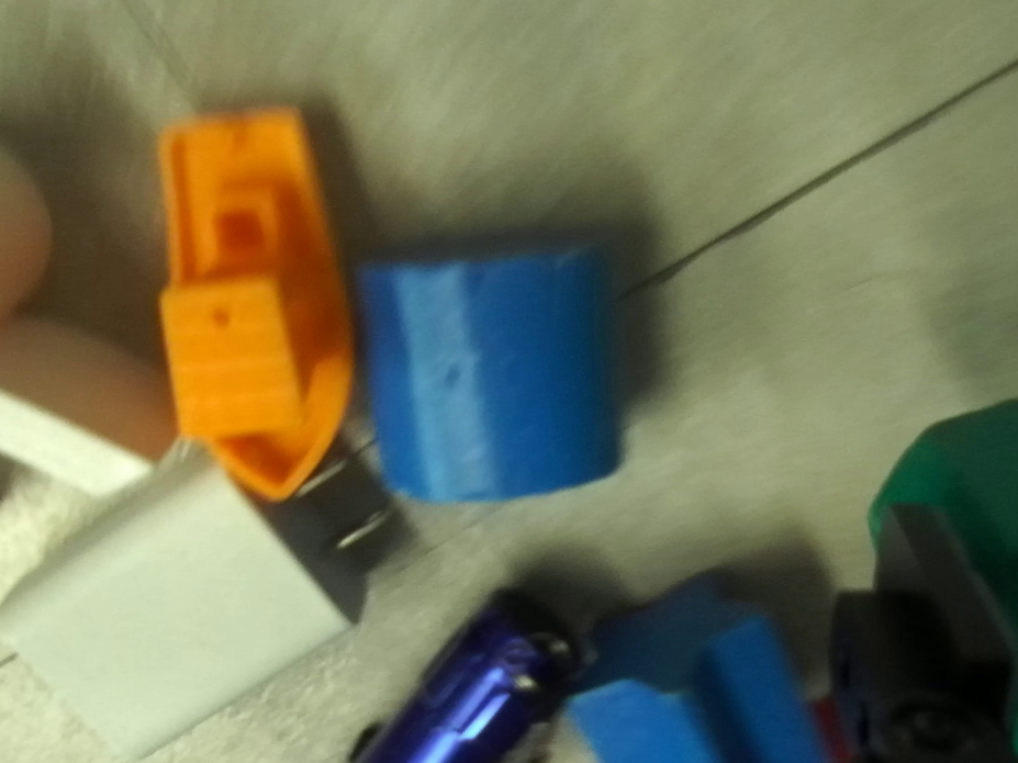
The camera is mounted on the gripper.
narrower than 10 cm, the blue cylinder at (491, 373)?
Yep.
the depth at the blue cylinder at (491, 373) in cm? Leave out the unit.
19.3
